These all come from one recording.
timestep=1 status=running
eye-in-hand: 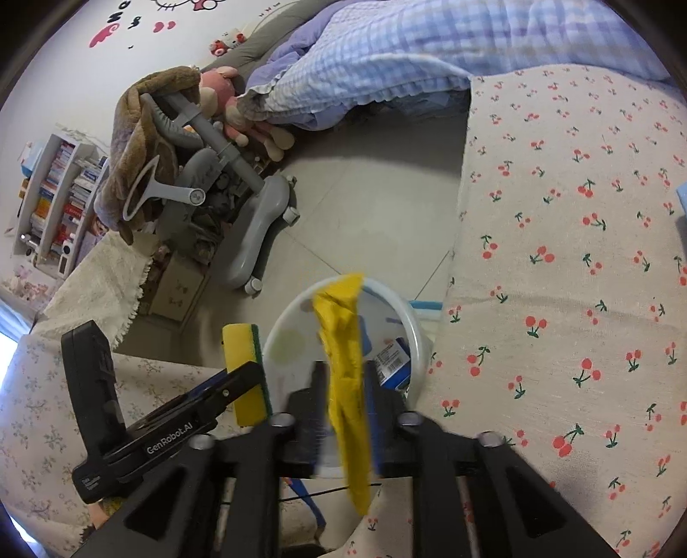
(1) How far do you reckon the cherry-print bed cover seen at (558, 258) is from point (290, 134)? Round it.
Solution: The Euclidean distance from the cherry-print bed cover seen at (558, 258) to point (290, 134) measures 146 centimetres.
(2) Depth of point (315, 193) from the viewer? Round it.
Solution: The camera is separated from point (315, 193) by 100 centimetres.
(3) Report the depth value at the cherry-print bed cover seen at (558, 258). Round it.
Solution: Measured from the camera, the cherry-print bed cover seen at (558, 258) is 12 centimetres away.
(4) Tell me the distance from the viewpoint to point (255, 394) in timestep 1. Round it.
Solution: The z-distance from the camera to point (255, 394) in timestep 1 is 18 centimetres.
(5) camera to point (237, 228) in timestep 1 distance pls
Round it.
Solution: The distance from the camera to point (237, 228) in timestep 1 is 114 centimetres.
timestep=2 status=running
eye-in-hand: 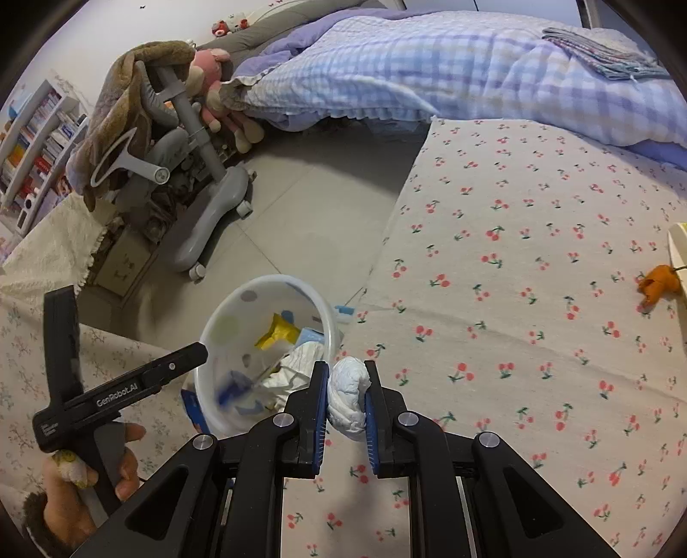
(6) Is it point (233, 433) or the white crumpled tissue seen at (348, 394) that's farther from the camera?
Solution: Of point (233, 433) and the white crumpled tissue seen at (348, 394), the more distant from the viewpoint is point (233, 433).
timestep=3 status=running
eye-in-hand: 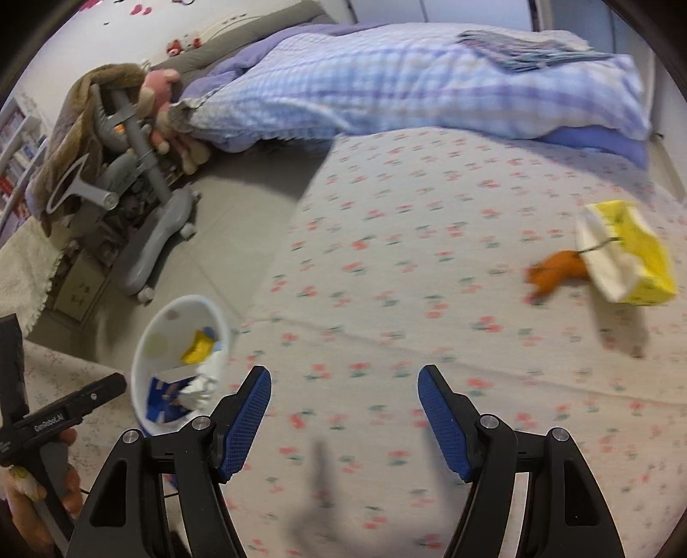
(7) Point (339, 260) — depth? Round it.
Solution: In this image, the depth of point (339, 260) is roughly 24 centimetres.
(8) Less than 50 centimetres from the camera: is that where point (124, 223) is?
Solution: Nope
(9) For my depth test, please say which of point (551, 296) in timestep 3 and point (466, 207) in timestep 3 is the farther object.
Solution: Of point (551, 296) in timestep 3 and point (466, 207) in timestep 3, the one with the larger depth is point (466, 207) in timestep 3.
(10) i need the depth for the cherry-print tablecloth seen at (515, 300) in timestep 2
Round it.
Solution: The cherry-print tablecloth seen at (515, 300) in timestep 2 sits 17 centimetres from the camera.
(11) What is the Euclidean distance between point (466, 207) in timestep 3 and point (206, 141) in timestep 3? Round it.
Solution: The estimated distance from point (206, 141) in timestep 3 to point (466, 207) in timestep 3 is 150 centimetres.
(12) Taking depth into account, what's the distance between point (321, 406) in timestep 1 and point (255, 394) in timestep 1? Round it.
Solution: A straight line from point (321, 406) in timestep 1 to point (255, 394) in timestep 1 would be 11 centimetres long.
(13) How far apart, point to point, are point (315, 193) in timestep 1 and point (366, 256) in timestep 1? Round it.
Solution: Measured point to point, point (315, 193) in timestep 1 and point (366, 256) in timestep 1 are 48 centimetres apart.
